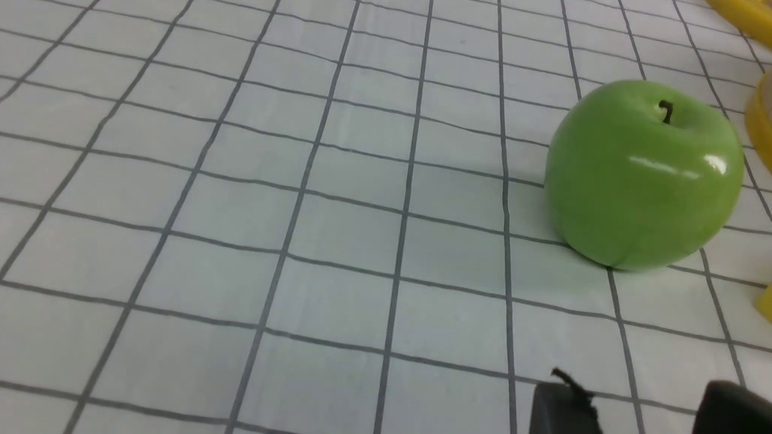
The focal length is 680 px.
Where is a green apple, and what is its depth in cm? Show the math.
Pixel: (644, 162)
Edge pixels: (554, 136), (726, 219)
Size in pixels = √((726 − 554)² + (219 − 136)²) = 191 px
Physical size ≈ 7.6 cm
Distance = focal length × physical size / size in pixels = 680 × 7.6 / 191 = 27.1 cm
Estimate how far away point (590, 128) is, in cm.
27.2
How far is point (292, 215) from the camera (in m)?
0.290
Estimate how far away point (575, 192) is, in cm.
27.9
